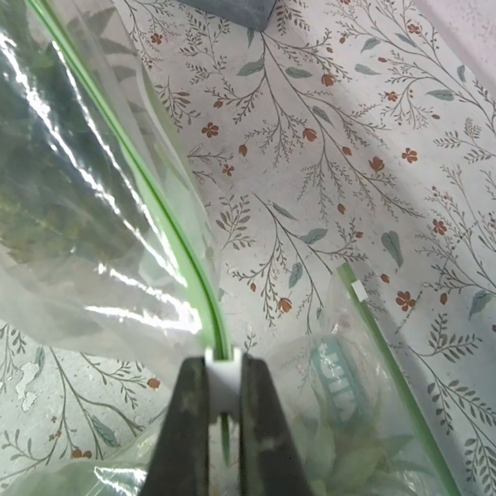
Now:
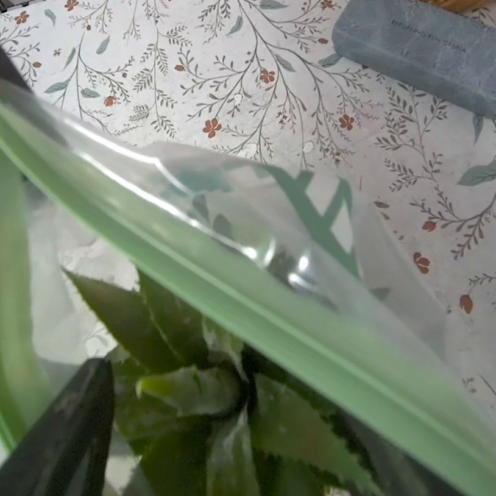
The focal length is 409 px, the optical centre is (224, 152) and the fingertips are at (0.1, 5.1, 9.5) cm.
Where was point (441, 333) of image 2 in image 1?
[226, 171]
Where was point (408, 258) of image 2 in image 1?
[203, 127]
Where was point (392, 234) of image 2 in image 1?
[191, 113]
